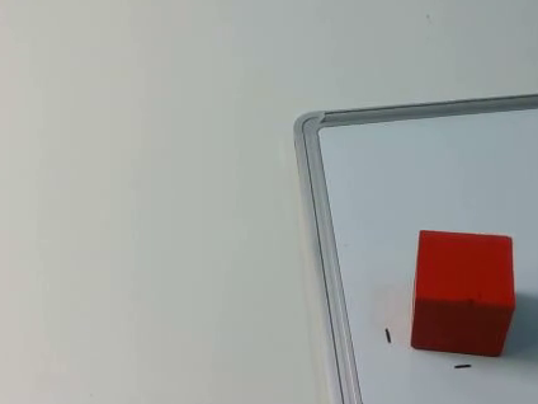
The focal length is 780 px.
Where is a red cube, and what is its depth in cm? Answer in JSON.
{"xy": [465, 280], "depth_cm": 41.5}
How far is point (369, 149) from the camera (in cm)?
56.8
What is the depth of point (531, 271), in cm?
48.4
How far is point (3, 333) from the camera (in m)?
0.479
